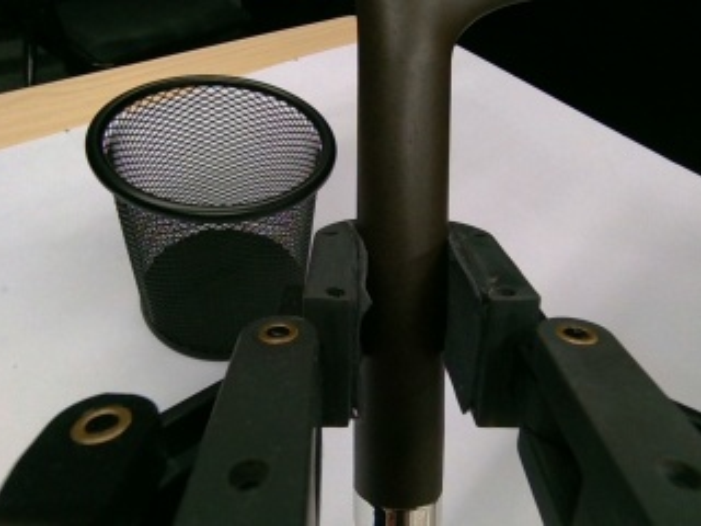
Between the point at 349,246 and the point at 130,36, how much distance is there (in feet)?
3.205

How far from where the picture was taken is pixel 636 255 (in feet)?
1.073

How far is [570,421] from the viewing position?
61 millimetres

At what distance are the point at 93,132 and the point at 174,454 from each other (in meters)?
0.145

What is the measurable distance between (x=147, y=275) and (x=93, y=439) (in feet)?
0.479

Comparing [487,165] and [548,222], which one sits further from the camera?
[487,165]

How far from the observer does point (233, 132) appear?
0.734 feet

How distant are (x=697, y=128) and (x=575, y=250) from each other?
1.278ft

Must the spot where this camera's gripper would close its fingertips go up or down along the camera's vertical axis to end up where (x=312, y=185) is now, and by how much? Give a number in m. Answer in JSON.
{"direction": "up", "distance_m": 0.035}

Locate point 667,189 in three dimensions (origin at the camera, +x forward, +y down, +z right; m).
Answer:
(0.390, -0.062, 0.268)

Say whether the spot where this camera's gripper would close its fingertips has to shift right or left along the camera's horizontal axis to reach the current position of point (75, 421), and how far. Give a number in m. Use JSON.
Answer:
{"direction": "left", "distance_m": 0.049}

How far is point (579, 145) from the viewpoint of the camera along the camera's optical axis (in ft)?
1.360

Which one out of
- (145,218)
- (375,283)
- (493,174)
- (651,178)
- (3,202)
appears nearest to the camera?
(375,283)

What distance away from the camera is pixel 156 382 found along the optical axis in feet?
0.715

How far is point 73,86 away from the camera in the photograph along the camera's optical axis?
398 millimetres

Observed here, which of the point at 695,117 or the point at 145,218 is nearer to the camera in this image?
the point at 145,218

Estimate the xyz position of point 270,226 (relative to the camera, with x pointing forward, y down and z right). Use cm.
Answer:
(17.2, -1.3, -2.9)

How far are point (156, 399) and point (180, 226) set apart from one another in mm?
92

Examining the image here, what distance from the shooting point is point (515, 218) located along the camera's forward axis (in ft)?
1.099

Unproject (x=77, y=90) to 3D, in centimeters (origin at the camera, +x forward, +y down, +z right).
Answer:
(39.4, -14.0, -22.2)

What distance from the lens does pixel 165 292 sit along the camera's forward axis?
0.199 meters

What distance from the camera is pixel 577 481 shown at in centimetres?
6.5

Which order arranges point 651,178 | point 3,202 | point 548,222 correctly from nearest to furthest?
point 3,202 < point 548,222 < point 651,178

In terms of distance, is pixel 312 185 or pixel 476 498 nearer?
pixel 312 185

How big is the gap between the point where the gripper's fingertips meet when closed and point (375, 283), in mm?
17

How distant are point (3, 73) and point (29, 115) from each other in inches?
56.98

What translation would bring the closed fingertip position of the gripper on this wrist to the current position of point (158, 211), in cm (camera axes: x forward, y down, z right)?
(4.2, -2.4, -7.6)
